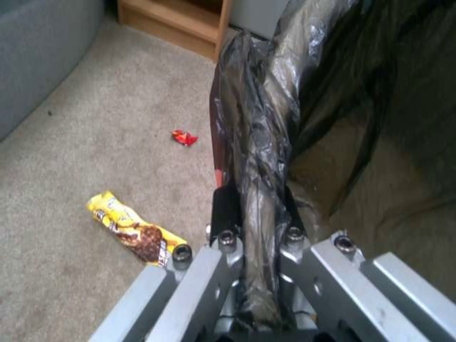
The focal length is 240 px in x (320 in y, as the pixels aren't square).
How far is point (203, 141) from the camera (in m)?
0.69
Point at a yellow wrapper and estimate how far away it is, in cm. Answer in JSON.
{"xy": [135, 234], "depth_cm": 46.2}
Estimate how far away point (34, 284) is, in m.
0.38
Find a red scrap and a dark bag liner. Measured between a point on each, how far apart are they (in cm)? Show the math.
Red scrap: at (185, 137), depth ≈ 66.5 cm
Dark bag liner: at (259, 157), depth ≈ 11.5 cm
Gap in the image plane ≈ 15.2 cm
Depth gap = 66.5 - 11.5 = 55.0 cm
Total distance = √(gap in the image plane² + depth gap²) = √(15.2² + 55.0²) = 57.1 cm
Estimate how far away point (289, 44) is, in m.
0.14
